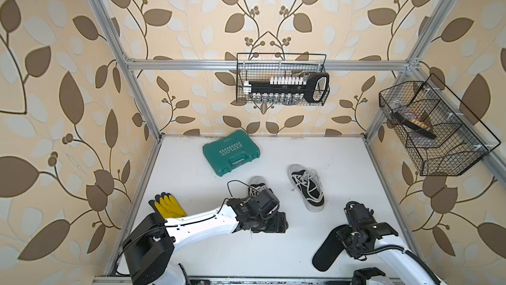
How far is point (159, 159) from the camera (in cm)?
114.2
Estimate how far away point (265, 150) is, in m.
1.179
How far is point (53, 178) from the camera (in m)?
0.620
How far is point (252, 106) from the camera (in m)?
1.116
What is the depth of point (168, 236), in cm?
45.8
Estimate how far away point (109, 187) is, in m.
0.886
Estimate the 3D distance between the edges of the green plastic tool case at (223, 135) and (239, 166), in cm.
18.9
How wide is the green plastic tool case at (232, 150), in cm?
24.8
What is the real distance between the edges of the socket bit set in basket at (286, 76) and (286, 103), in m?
0.107
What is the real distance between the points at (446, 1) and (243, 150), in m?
0.920
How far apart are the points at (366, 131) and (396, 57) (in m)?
0.418
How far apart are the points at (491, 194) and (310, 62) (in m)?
0.732
